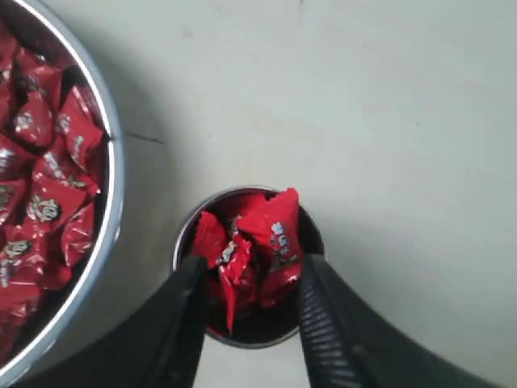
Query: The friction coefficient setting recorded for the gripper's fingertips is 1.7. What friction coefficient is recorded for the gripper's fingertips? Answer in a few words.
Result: A coefficient of 1.7
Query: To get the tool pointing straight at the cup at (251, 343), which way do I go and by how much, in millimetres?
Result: Left by 2 mm and down by 50 mm
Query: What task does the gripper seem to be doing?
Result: It seems to be moving small wrapped items between the two round containers.
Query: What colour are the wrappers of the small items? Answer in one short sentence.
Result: The wrappers are red.
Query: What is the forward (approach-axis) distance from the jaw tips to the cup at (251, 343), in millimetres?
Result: About 29 mm
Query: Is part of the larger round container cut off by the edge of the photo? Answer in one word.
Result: Yes
